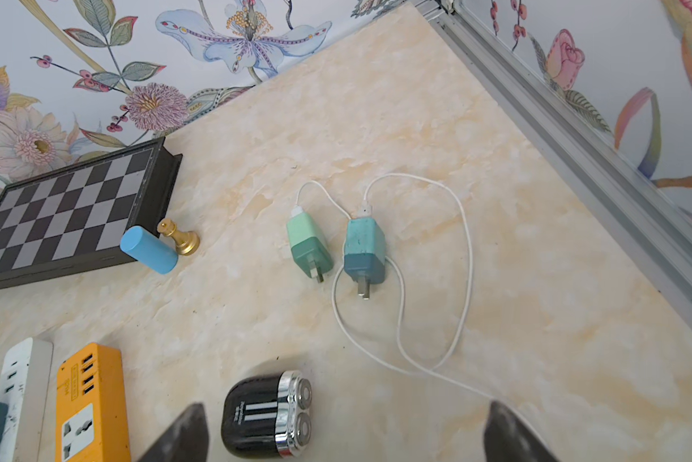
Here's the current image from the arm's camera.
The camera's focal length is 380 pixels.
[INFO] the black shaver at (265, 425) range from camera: 11.3 in.
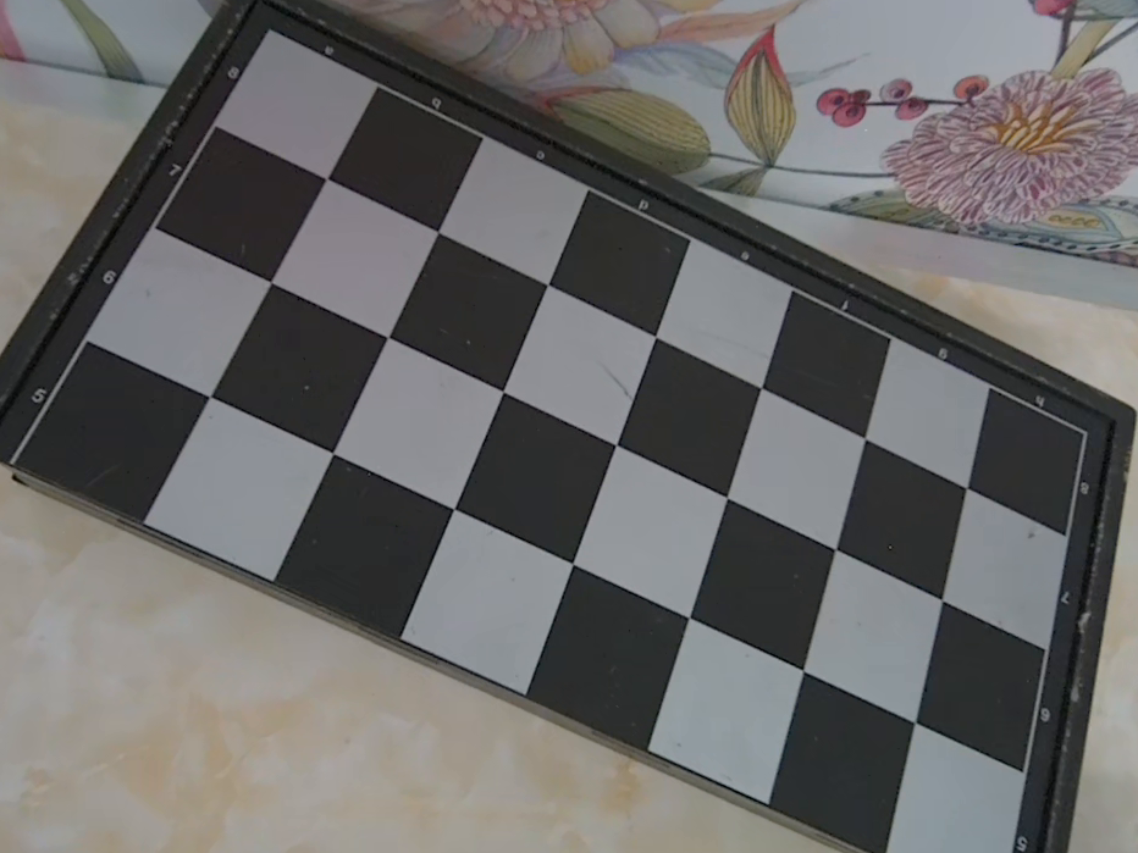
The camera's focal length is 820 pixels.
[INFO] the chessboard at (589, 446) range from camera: 9.3 in.
